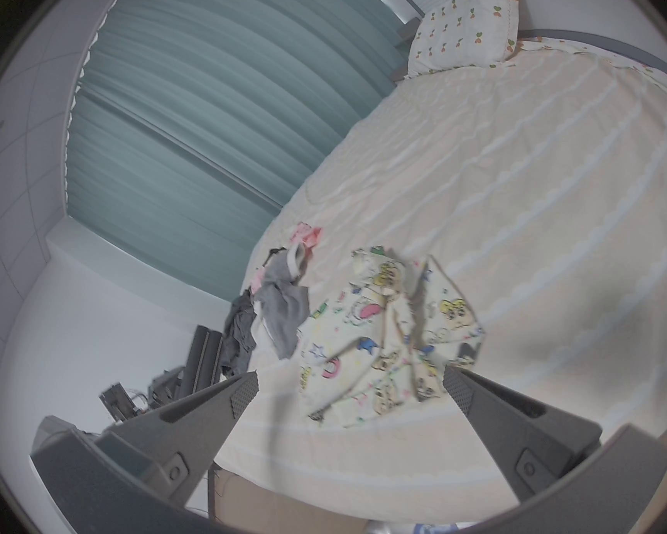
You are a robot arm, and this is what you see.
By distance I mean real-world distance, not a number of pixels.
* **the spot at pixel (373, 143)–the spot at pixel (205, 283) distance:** 98.3 in
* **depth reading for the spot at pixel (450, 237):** 10.2 in
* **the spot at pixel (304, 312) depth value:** 18.5 in
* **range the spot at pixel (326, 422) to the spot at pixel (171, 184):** 81.4 in
